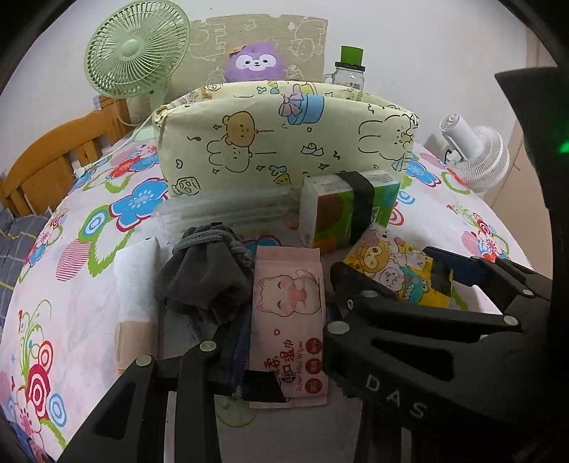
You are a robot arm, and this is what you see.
Operator: nearer the camera? the grey drawstring pouch at (206, 278) or the purple plush at (256, 62)
Tell me briefly.
Robot: That's the grey drawstring pouch.
Operator: Give the depth of the spot at pixel (274, 178) relative to the camera. Answer in millimetres. Tell me briefly.
Robot: Depth: 153 mm.
Operator: Going by depth from the camera, is the spot at pixel (239, 119) the nearer one relative to the spot at pixel (190, 216)? (yes/no)
Robot: Yes.
Operator: how far is it the grey drawstring pouch at (206, 278) to the purple plush at (256, 62)
Answer in millimetres. Tell me briefly.
Robot: Just about 502 mm.
